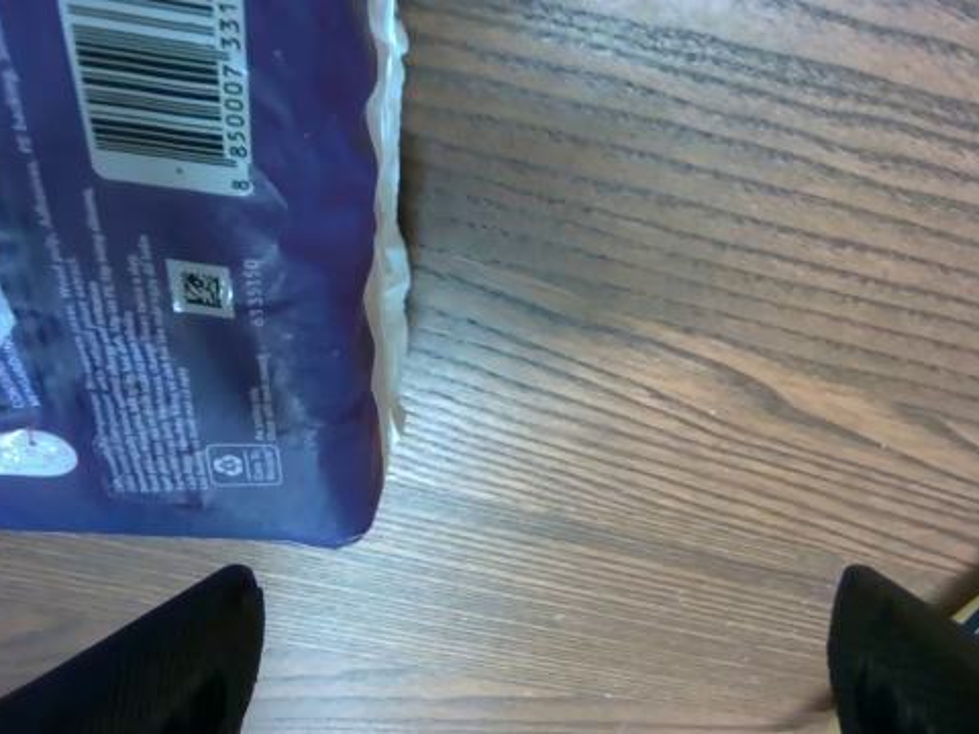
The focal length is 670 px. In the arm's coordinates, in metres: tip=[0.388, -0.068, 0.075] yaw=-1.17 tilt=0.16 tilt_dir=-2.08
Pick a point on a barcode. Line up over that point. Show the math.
Barcode: at (158, 49)
Where the gripper would land: (501, 322)
Error right in the image ≈ -0.040 m
Error up in the image ≈ 0.069 m
Image right, in the arm's axes = (cos(yaw), sin(yaw)) = (cos(-1.17), sin(-1.17)) = (0.390, -0.921)
Image up, in the arm's axes = (-sin(yaw), cos(yaw)) = (0.921, 0.390)
Move = error right × image right + error up × image up = -0.040 × (0.390, -0.921) + 0.069 × (0.921, 0.390) = (0.048, 0.064) m
New position = tip + move = (0.388, -0.068) + (0.048, 0.064) = (0.436, -0.004) m
Length of the move = √(0.048² + 0.064²) = 0.080 m
Lined up before moving (within 0.02 m)? 0.080 ≥ 0.02, so no
